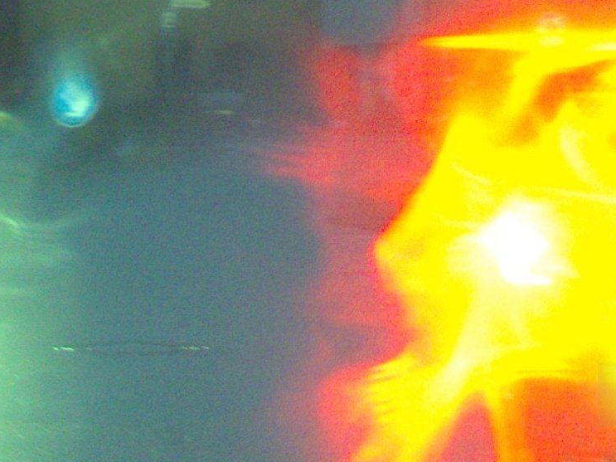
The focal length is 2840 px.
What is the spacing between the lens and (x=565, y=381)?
8.50 metres

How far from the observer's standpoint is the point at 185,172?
37.9m

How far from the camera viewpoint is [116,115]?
37.8 metres

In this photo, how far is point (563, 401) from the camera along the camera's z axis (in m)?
8.48

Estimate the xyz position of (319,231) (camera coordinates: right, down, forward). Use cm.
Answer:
(13, 0, 3230)

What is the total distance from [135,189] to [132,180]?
16 cm

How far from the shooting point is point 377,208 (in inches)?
1267

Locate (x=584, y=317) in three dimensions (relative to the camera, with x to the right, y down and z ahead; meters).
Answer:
(0.82, 0.26, 8.47)

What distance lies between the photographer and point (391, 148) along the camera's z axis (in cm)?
3208

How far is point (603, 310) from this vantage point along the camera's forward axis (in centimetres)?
844

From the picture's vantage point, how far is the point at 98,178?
37.8 metres

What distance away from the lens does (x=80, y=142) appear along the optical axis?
3779 cm

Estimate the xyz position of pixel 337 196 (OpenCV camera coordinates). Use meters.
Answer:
(0.34, -0.39, 32.19)
